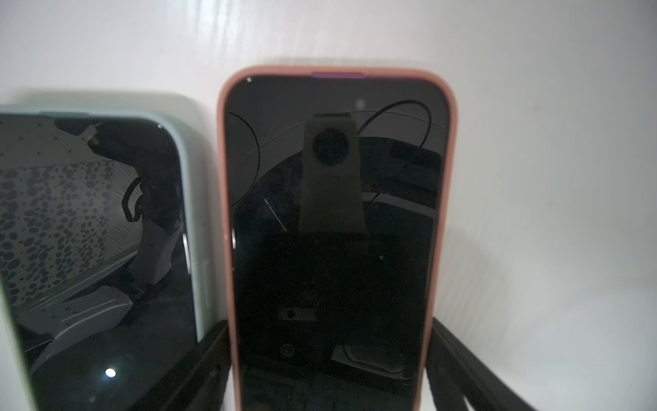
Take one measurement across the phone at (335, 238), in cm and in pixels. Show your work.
Actual size: about 7.7 cm
Opposite edges: (226, 238), (441, 238)
Apparent size = 441 - 226 = 215 px
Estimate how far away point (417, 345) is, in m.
0.09
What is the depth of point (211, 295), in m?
0.09
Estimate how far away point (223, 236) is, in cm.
9.0
